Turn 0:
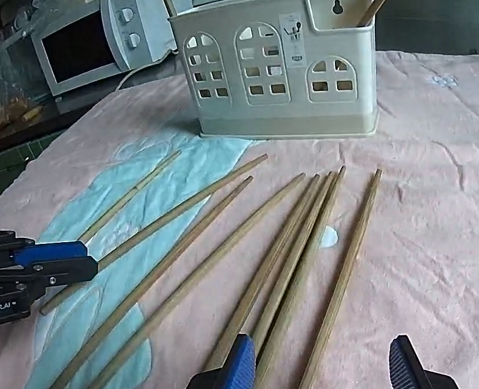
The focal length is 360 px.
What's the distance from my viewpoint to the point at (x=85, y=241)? The z-distance from the camera to the point at (x=85, y=241) is 12.1 inches.
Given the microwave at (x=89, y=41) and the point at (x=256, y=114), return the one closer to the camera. Looking at the microwave at (x=89, y=41) and the point at (x=256, y=114), the camera sits closer to the point at (x=256, y=114).
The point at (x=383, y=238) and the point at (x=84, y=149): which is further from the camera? In terms of distance to the camera, between the point at (x=383, y=238) and the point at (x=84, y=149) the larger belongs to the point at (x=84, y=149).
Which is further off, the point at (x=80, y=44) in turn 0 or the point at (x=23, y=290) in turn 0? In terms of distance to the camera, between the point at (x=80, y=44) in turn 0 and the point at (x=23, y=290) in turn 0 the larger belongs to the point at (x=80, y=44) in turn 0.
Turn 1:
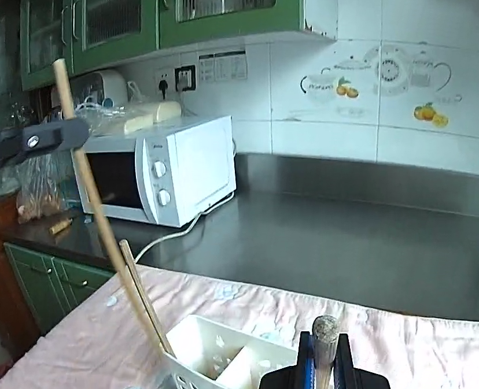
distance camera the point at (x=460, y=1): Along the camera's viewing axis, the point at (x=460, y=1) is 28.4 inches out.
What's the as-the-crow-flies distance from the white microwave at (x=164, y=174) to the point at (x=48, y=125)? The Euclidean distance from the white microwave at (x=164, y=174) to the point at (x=48, y=125) measures 27.5 inches.
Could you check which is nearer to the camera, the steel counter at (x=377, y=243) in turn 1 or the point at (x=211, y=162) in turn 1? Of the two, the steel counter at (x=377, y=243) in turn 1 and the point at (x=211, y=162) in turn 1, the one nearest the camera is the steel counter at (x=377, y=243) in turn 1.
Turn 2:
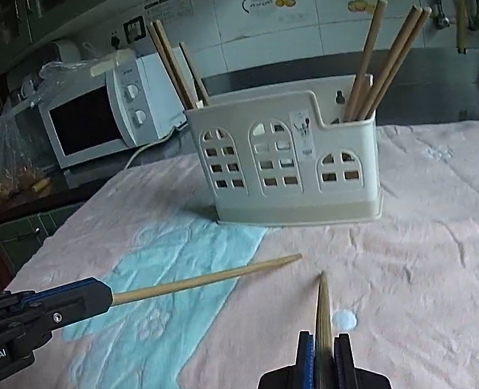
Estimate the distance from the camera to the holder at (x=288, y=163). In camera coordinates, the holder at (x=288, y=163) has a depth of 13.9 inches.
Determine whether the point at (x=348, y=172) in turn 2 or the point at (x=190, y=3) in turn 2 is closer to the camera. Out of the point at (x=348, y=172) in turn 2 and the point at (x=190, y=3) in turn 2, closest to the camera is the point at (x=348, y=172) in turn 2.
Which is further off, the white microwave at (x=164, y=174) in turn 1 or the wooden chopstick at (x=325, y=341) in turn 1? Out of the white microwave at (x=164, y=174) in turn 1 and the wooden chopstick at (x=325, y=341) in turn 1, the one further from the camera is the white microwave.
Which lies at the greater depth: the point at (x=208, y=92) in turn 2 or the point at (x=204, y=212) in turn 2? Of the point at (x=208, y=92) in turn 2 and the point at (x=204, y=212) in turn 2, the more distant from the viewpoint is the point at (x=208, y=92) in turn 2.
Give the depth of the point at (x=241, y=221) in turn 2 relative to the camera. Seen from the camera, the point at (x=241, y=221) in turn 2 lies at a depth of 16.4 inches.
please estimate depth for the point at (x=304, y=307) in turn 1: From where the picture was taken, the point at (x=304, y=307) in turn 1 is about 22.0 inches away.
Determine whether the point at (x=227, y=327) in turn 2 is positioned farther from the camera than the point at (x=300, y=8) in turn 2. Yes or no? No
